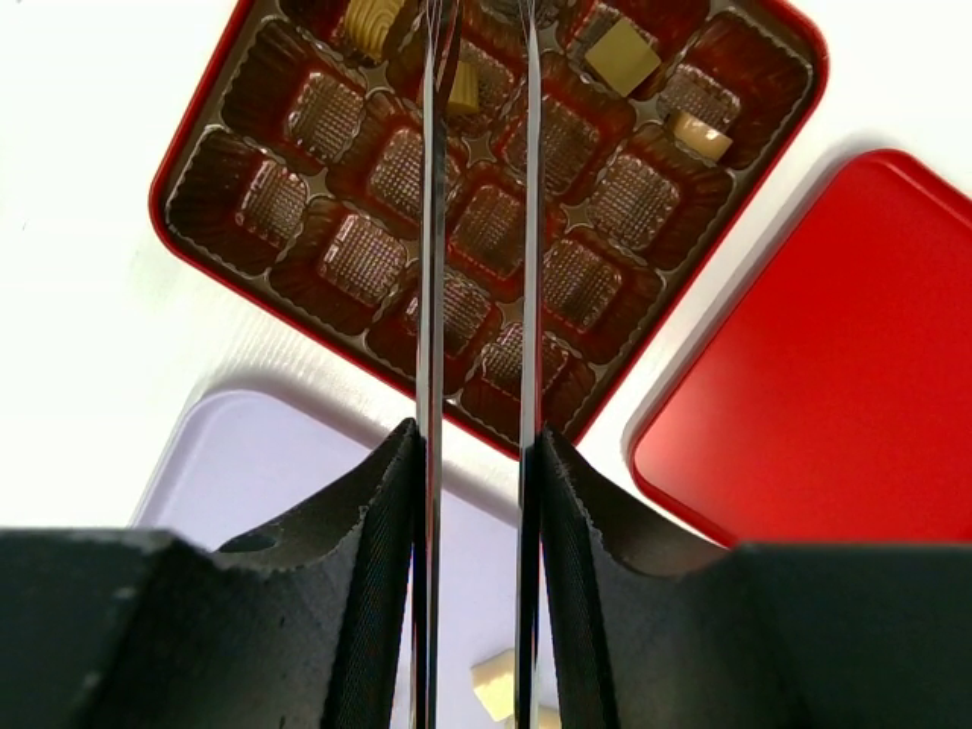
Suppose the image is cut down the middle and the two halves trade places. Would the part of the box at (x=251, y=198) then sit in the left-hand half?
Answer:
no
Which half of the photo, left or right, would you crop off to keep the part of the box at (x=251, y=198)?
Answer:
right
